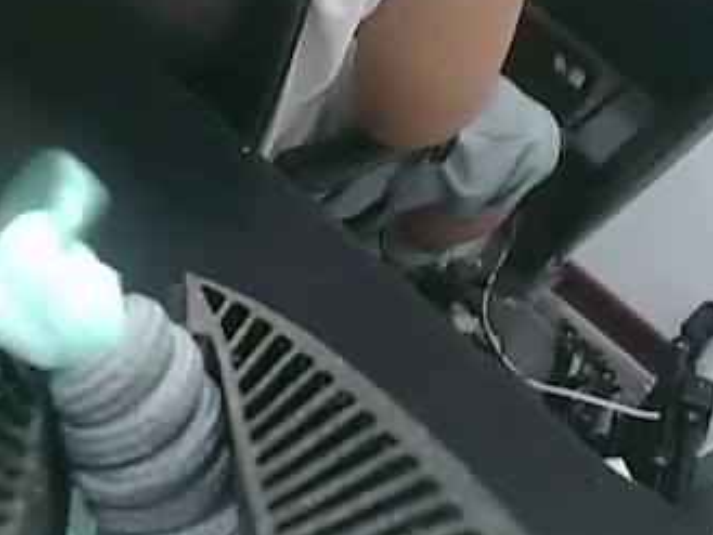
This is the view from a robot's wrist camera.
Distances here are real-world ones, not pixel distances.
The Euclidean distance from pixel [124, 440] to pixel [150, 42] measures 40.9 cm.
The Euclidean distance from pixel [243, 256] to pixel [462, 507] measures 34.6 cm.
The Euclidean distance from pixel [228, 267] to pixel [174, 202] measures 4.1 cm.
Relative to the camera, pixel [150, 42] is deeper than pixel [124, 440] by 37.8 cm.
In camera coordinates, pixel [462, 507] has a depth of 9.7 cm.
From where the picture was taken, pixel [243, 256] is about 43.7 cm away.
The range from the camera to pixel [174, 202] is 43.7 cm.
